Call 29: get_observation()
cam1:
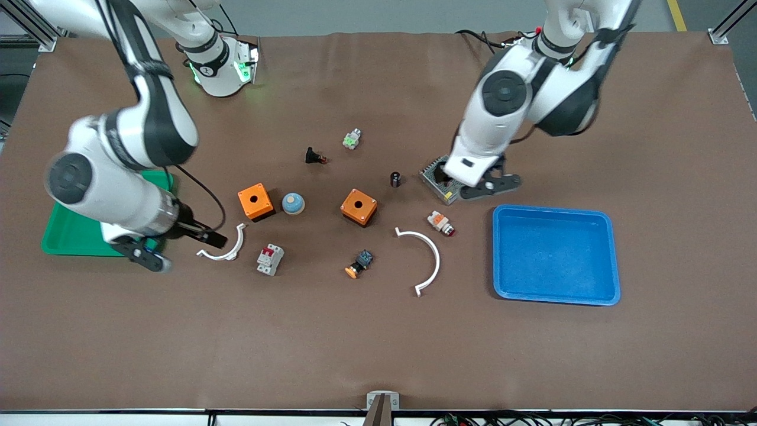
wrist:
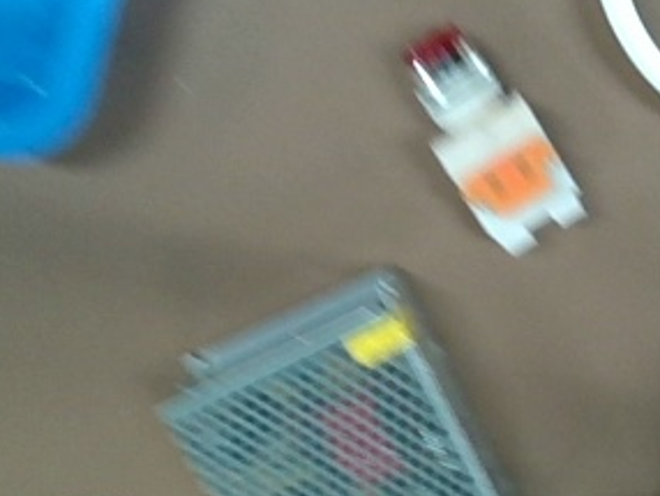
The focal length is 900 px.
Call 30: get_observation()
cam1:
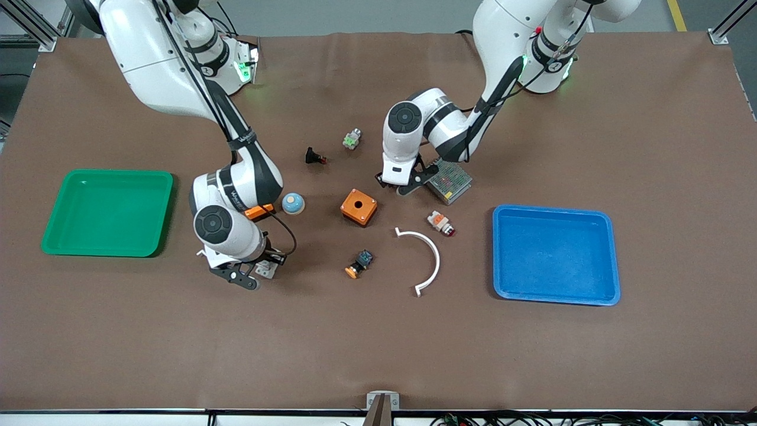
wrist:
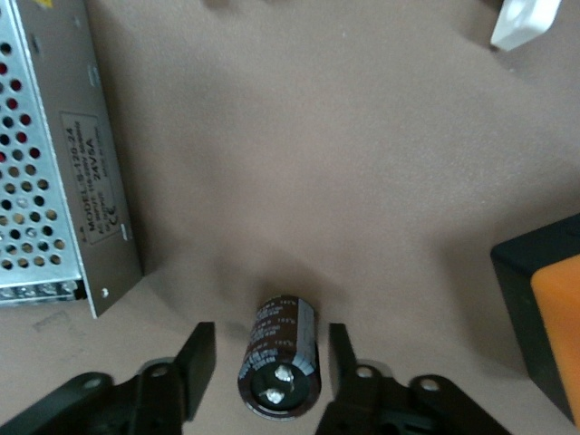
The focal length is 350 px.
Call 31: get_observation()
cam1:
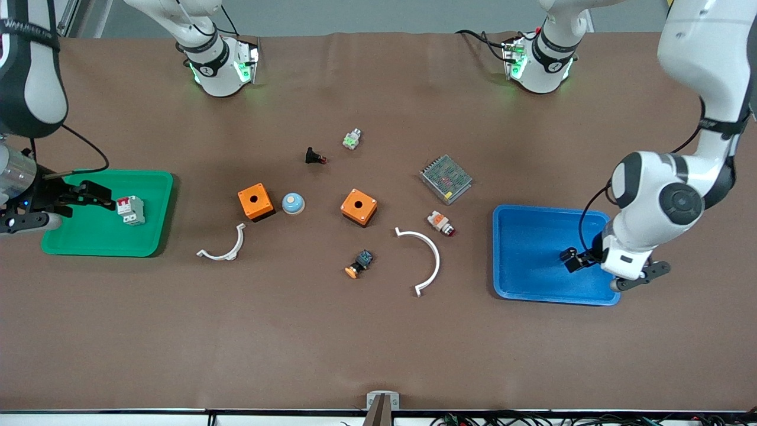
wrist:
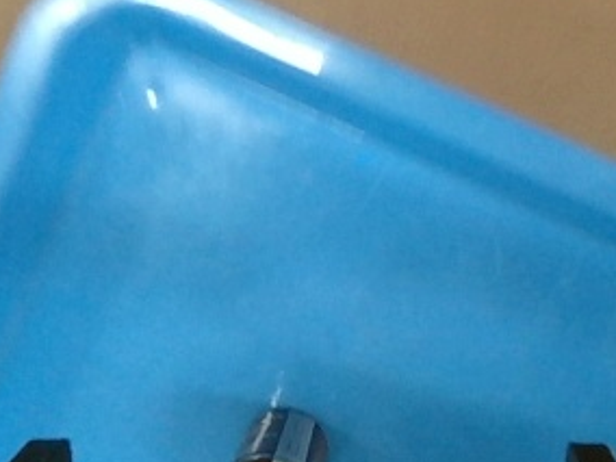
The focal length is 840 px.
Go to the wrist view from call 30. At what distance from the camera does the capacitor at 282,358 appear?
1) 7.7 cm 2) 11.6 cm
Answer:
2) 11.6 cm
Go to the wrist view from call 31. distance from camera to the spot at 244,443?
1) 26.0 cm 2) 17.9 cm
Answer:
1) 26.0 cm
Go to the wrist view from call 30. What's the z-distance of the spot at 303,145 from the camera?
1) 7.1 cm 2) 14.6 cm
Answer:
2) 14.6 cm
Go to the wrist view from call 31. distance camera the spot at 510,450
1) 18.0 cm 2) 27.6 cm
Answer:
2) 27.6 cm
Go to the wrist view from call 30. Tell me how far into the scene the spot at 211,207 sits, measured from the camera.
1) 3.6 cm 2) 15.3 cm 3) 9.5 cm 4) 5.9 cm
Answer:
2) 15.3 cm
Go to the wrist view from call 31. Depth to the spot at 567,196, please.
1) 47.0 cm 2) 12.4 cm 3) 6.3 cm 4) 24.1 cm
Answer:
4) 24.1 cm
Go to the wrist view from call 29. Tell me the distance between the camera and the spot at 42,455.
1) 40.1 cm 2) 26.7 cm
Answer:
1) 40.1 cm
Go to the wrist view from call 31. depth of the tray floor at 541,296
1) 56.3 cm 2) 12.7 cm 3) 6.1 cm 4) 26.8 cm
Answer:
4) 26.8 cm
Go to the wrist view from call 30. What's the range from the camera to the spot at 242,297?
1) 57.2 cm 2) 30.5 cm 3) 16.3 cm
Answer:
3) 16.3 cm
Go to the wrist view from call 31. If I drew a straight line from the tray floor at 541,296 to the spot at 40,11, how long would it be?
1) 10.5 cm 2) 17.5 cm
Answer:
2) 17.5 cm
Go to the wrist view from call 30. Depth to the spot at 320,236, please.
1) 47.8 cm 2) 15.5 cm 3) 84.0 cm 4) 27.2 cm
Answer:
2) 15.5 cm
